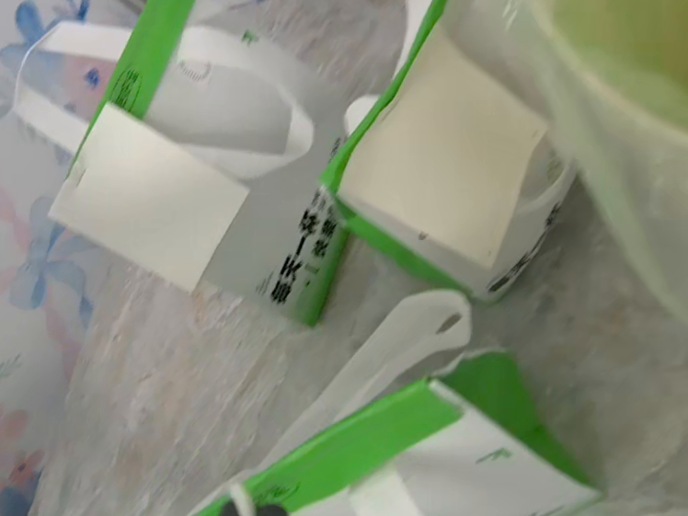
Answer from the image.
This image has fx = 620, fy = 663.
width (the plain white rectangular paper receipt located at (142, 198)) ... 12.4 centimetres
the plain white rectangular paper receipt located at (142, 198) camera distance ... 47.2 centimetres
